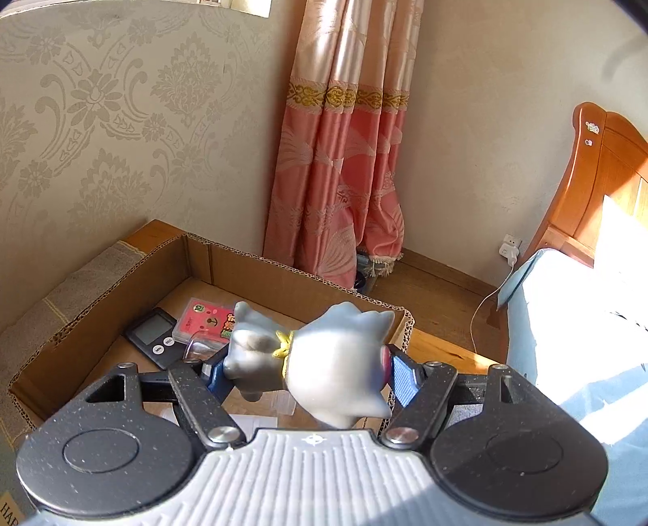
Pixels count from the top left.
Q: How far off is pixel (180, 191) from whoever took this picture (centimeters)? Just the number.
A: 50.0
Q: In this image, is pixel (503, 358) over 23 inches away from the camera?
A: yes
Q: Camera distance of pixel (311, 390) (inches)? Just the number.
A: 4.1
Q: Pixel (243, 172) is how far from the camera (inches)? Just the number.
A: 26.4
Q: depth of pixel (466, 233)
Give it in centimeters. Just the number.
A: 120.5
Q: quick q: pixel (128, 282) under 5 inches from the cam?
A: no
